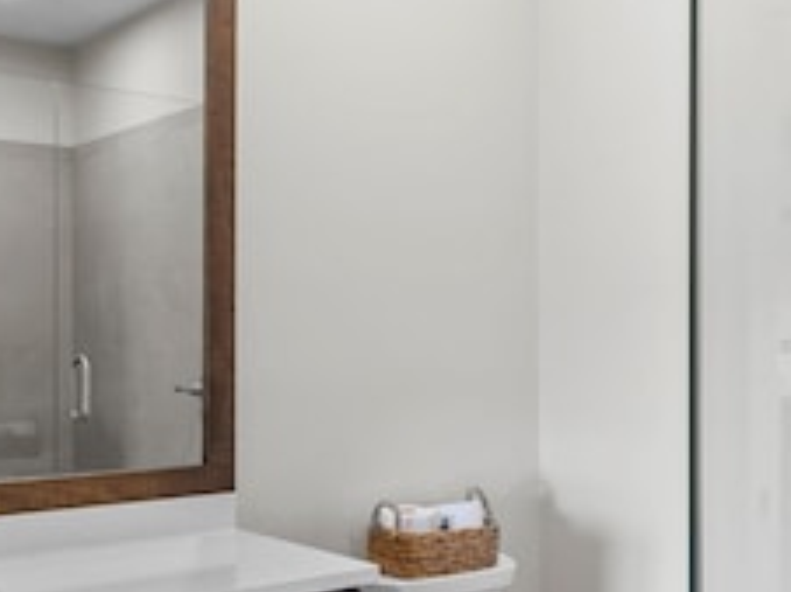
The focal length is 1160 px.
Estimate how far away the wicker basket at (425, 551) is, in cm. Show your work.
Edges: (368, 555), (500, 549)
True size ≈ 28.1 cm
Size in the image = √((500 − 368)² + (555 − 549)²) = 132 px
Distance from the camera = focal length × true size ÷ size in the image = 1160 × 28.1 ÷ 132 = 246.9 cm
